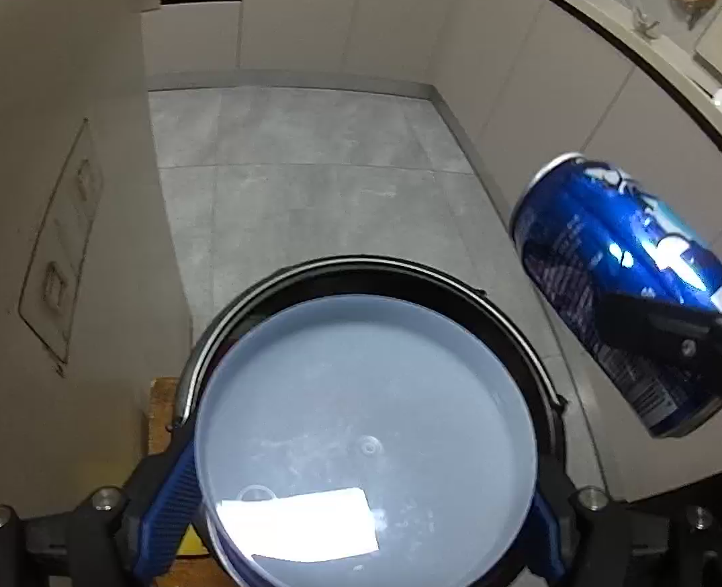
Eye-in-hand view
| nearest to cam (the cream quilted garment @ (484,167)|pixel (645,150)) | not visible |
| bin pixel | (547,387) |
